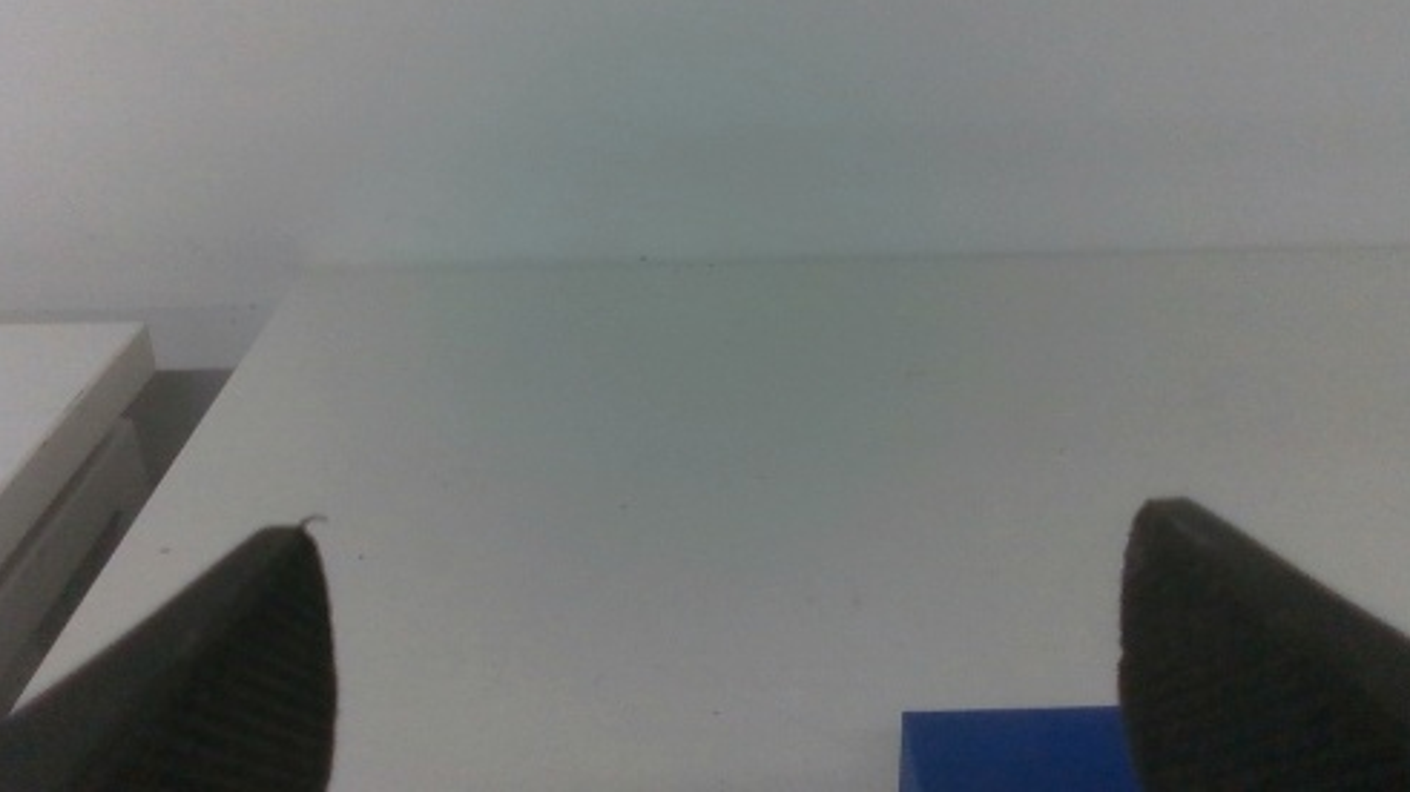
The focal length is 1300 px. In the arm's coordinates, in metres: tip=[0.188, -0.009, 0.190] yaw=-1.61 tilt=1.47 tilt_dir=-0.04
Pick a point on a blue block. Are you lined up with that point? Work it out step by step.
Blue block: at (974, 750)
Spot straight below the gripper: below the image
Gap right in the image ≈ 0.065 m
Gap up in the image ≈ 0.126 m
Image right, in the arm's axes = (cos(yaw), sin(yaw)) = (cos(-1.61), sin(-1.61)) = (-0.039, -0.999)
Image up, in the arm's axes = (-sin(yaw), cos(yaw)) = (0.999, -0.039)
Move = gap right * image right + gap up * image up = 0.065 * (-0.039, -0.999) + 0.126 * (0.999, -0.039) = (0.123, -0.070) m
Target = tip + move = (0.188, -0.009) + (0.123, -0.070) = (0.311, -0.079) m
Distance to move = sqrt(0.123^2 + (-0.070)^2) = 0.142 m
Lined up (within 0.02 m)? 0.142 >= 0.02, so no
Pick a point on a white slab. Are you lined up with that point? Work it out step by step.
White slab: at (730, 500)
Spot straight below the gripper: below the image
Gap right in the image ≈ 0.017 m
Gap up in the image ≈ 0.292 m
Image right, in the arm's axes = (cos(yaw), sin(yaw)) = (cos(-1.61), sin(-1.61)) = (-0.039, -0.999)
Image up, in the arm's axes = (-sin(yaw), cos(yaw)) = (0.999, -0.039)
Move = gap right * image right + gap up * image up = 0.017 * (-0.039, -0.999) + 0.292 * (0.999, -0.039) = (0.291, -0.028) m
Target = tip + move = (0.188, -0.009) + (0.291, -0.028) = (0.479, -0.037) m
Distance to move = sqrt(0.291^2 + (-0.028)^2) = 0.292 m
Lined up (within 0.02 m)? 0.292 >= 0.02, so no
